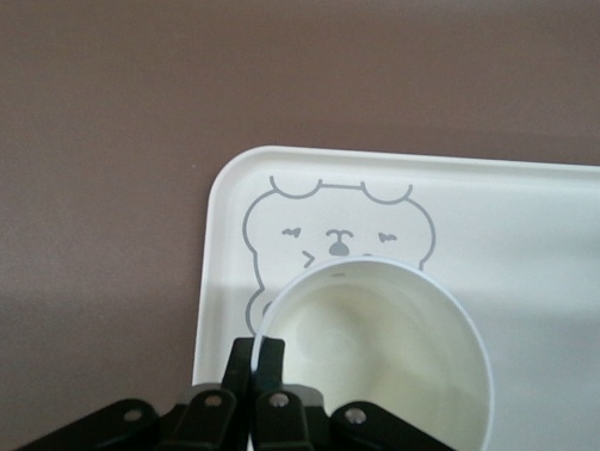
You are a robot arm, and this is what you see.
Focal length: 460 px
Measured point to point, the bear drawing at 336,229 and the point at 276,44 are 11.5 centimetres apart.
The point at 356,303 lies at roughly 21.3 centimetres from the camera.
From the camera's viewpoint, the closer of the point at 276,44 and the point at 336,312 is the point at 336,312.
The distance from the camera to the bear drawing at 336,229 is 24.8 centimetres.
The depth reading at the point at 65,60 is 26.2 centimetres.
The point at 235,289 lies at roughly 24.1 centimetres from the camera.
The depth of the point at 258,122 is 26.0 centimetres.
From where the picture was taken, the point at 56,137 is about 25.4 centimetres away.
